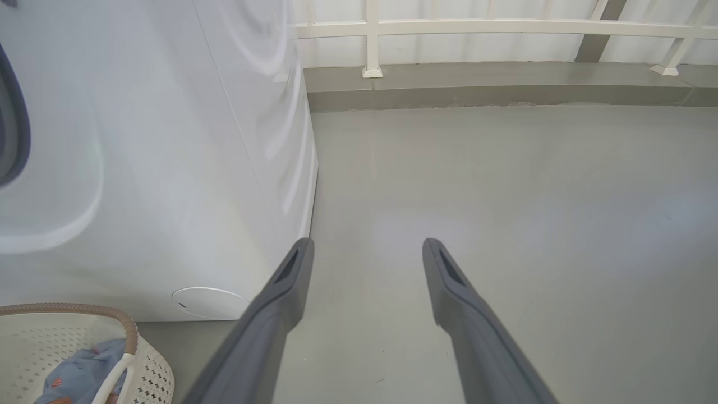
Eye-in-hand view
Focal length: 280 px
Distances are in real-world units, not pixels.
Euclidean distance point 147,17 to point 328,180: 528 millimetres
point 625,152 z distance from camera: 697 millimetres
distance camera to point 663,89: 844 millimetres
